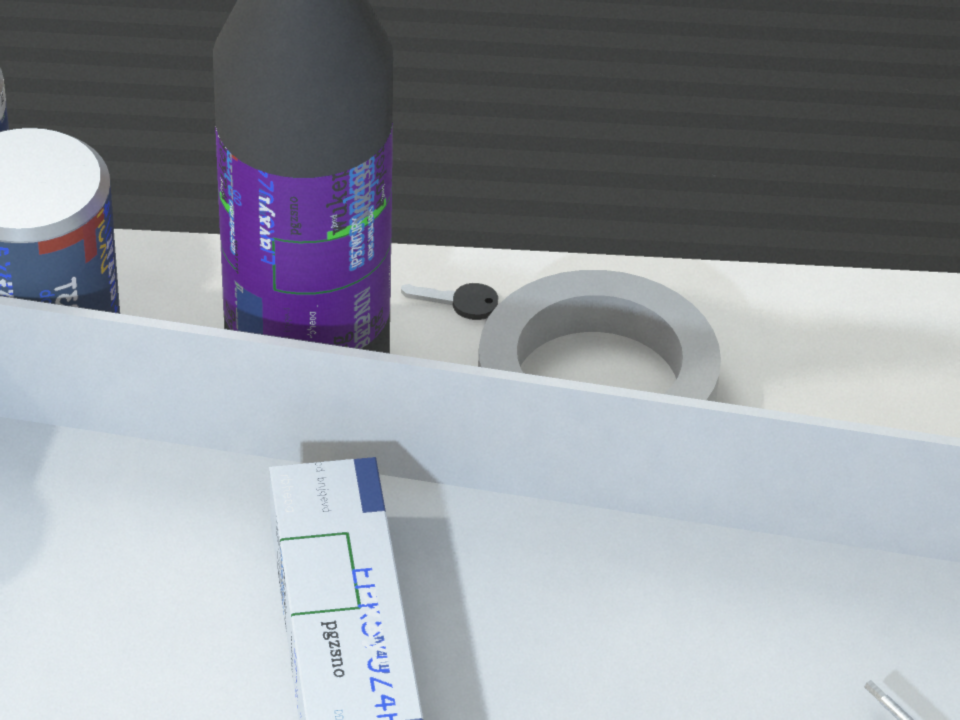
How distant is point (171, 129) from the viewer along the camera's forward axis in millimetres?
2840

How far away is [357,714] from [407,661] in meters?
0.034

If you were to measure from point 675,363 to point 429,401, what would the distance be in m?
0.144

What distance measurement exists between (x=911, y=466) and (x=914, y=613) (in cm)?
6.6

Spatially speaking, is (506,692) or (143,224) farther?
(143,224)

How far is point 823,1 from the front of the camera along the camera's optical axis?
3.003 m

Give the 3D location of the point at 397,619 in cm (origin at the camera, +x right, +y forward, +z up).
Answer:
(-3.4, 125.7, -10.7)

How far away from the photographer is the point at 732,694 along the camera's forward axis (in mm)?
1285

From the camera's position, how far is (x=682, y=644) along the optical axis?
1.303 m

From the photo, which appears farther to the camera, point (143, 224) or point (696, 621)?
point (143, 224)

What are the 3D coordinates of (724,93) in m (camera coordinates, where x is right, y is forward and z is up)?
(0.232, 2.900, 0.253)

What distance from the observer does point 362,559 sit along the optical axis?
50.38 inches

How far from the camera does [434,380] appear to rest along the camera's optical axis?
131.9cm

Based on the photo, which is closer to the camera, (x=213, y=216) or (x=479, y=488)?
(x=479, y=488)

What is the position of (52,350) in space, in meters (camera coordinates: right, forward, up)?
(-0.189, 1.349, 0.004)

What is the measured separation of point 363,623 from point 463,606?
0.072 meters

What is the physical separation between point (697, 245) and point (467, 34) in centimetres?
35.9

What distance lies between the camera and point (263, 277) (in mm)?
1332

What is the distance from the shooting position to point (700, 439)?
131.6 cm

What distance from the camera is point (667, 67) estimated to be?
9.594 ft

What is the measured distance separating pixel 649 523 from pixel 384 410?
128 millimetres
